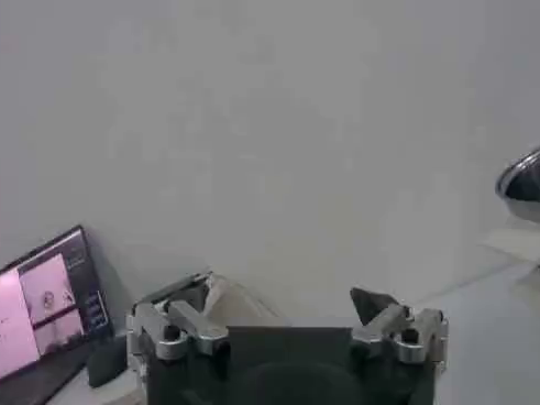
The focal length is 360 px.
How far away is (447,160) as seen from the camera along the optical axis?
0.65 meters

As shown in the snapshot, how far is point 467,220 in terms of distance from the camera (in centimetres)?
66.0

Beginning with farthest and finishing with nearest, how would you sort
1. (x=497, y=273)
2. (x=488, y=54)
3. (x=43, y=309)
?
(x=43, y=309), (x=497, y=273), (x=488, y=54)

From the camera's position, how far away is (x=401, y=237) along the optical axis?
27.04 inches

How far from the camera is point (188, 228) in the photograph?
0.76m

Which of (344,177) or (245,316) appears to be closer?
(344,177)

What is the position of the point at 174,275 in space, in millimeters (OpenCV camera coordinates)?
(-210, 160, 791)

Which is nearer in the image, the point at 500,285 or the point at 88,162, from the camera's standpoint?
the point at 500,285

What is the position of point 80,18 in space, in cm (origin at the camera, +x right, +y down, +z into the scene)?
(-37.2, -36.2, 70.0)

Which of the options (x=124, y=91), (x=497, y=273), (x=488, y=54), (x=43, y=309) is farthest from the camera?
(x=43, y=309)

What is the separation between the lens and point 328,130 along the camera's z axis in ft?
2.19

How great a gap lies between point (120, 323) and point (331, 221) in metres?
0.52

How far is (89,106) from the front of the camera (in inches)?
29.12

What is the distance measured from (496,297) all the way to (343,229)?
0.895 feet

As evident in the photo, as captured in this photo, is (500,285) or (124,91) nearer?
(500,285)

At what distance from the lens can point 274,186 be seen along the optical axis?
0.71 metres

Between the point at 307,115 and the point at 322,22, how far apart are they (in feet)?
0.52

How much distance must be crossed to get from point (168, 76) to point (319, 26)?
0.30 metres

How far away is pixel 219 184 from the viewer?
72.9 cm

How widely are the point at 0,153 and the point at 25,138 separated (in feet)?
0.26

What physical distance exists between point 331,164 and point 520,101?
0.32 meters

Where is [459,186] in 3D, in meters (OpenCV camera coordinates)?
(0.337, -0.028, 0.651)

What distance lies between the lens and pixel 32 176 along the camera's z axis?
31.45 inches
